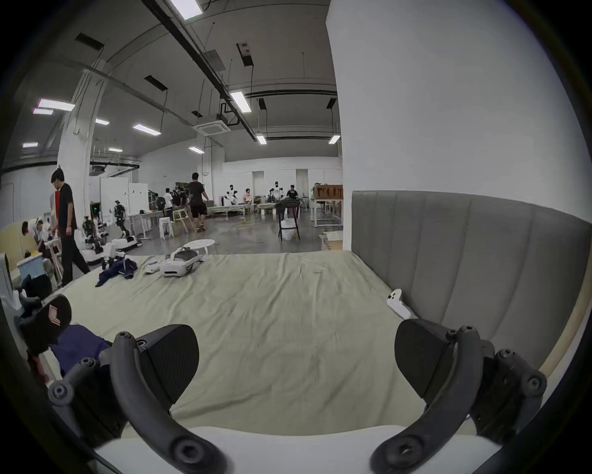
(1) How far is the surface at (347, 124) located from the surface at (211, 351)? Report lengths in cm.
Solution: About 156.6 centimeters apart.
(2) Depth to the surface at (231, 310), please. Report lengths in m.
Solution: The depth is 0.532 meters.
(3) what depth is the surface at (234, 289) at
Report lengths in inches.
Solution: Approximately 26.3 inches.
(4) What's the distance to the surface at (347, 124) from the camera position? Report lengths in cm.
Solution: The depth is 116.9 centimeters.
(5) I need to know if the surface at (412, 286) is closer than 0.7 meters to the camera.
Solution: yes
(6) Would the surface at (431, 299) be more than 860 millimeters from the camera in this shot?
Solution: no
